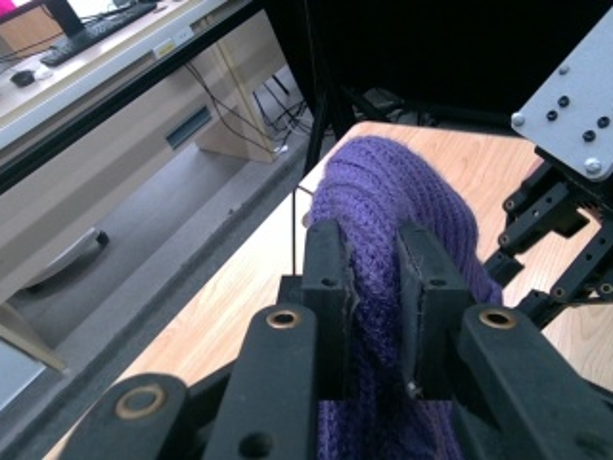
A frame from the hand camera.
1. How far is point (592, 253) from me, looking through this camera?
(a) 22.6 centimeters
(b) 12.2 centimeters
a
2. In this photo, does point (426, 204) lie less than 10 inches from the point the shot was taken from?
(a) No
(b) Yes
b
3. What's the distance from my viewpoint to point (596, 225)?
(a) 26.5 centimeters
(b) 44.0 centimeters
b
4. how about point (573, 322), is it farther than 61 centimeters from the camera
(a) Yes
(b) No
b
